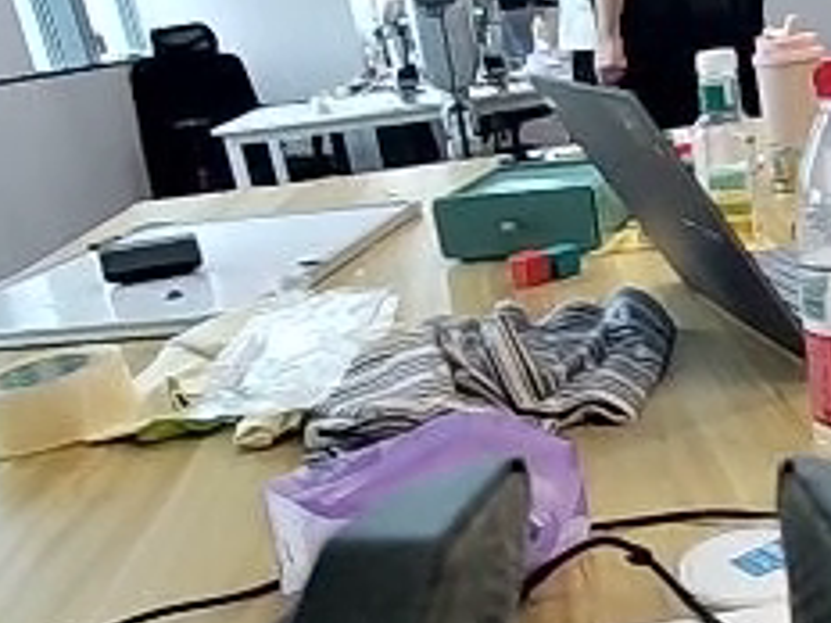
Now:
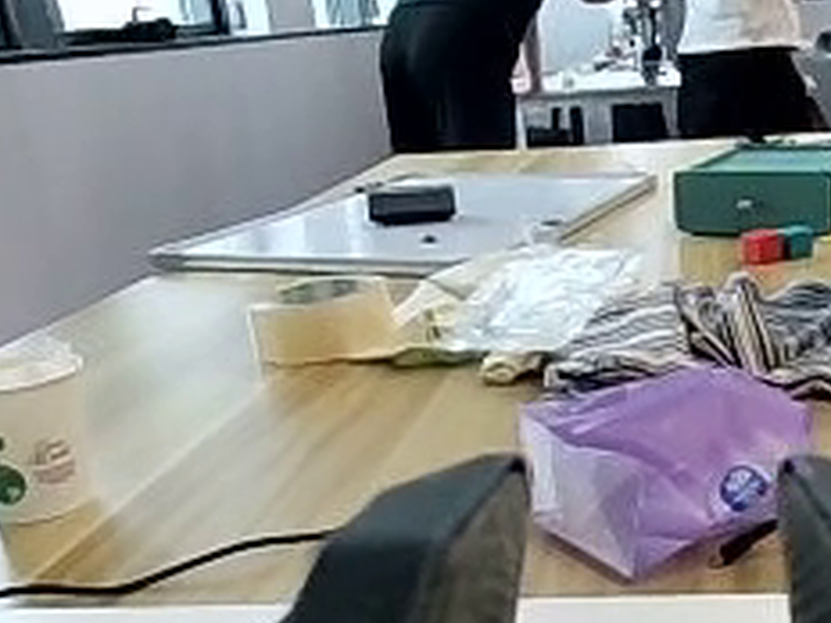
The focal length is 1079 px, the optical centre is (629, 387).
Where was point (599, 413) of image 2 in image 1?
[354, 477]
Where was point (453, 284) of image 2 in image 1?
[200, 344]
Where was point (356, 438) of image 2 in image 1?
[97, 530]
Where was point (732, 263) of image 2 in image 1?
[501, 288]
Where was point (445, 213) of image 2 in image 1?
[190, 264]
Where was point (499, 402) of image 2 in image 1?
[258, 470]
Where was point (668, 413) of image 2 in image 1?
[432, 464]
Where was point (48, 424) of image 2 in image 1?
out of view
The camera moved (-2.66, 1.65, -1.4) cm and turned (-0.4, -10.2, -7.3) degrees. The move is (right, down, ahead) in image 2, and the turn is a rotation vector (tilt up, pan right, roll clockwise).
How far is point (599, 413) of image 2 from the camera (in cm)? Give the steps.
Same point in image 1: (354, 477)
Lens distortion: small
Without the rotation = (354, 477) rotated by (0.4, 10.2, 7.3) degrees = (543, 444)
Disparity in x = 543 - 599 = -56 px
Pixels from centre = 543 - 629 = -86 px
Depth = (focal length * move right - pixels from centre * move ahead) / disparity = (1079 * (-2.66) - (-86) * (-1.4)) / (-56) = (-2870.14 - 120.4) / (-56) = -2990.54 / (-56) = 53.4 cm
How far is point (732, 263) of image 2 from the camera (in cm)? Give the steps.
Same point in image 1: (501, 288)
Lens distortion: small
Without the rotation = (501, 288) rotated by (0.4, 10.2, 7.3) degrees = (707, 278)
Disparity in x = 707 - 732 = -25 px
Pixels from centre = 707 - 629 = 78 px
Depth = (focal length * move right - pixels from centre * move ahead) / disparity = (1079 * (-2.66) - 78 * (-1.4)) / (-25) = (-2870.14 - (-109.2)) / (-25) = -2760.94 / (-25) = 110.4 cm
